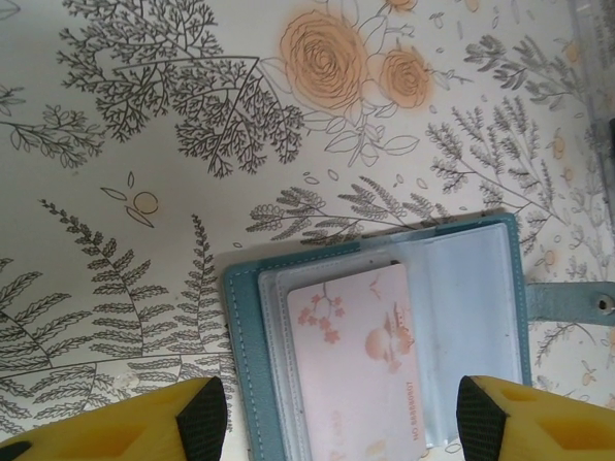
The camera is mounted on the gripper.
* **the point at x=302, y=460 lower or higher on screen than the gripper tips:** lower
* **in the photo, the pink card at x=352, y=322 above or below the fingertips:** above
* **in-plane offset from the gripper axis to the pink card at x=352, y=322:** 0.5 centimeters right, 2.1 centimeters down
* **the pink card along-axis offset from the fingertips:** 5.7 centimeters
